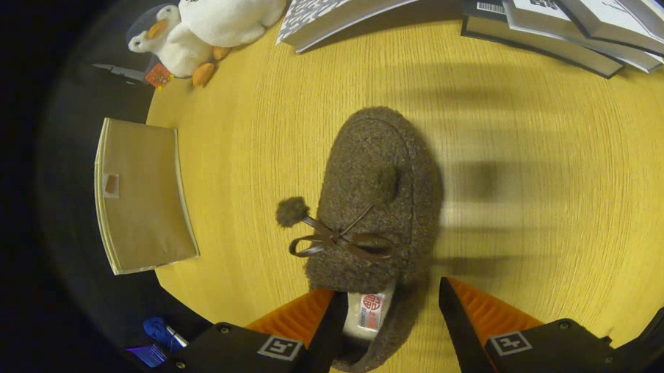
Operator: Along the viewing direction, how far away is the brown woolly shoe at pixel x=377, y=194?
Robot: 0.142 metres
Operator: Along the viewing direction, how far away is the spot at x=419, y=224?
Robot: 0.143 metres
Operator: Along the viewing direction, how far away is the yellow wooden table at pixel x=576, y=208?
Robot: 0.124 metres
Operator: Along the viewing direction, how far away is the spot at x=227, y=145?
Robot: 0.312 metres
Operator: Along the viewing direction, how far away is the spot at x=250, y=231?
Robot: 0.291 metres
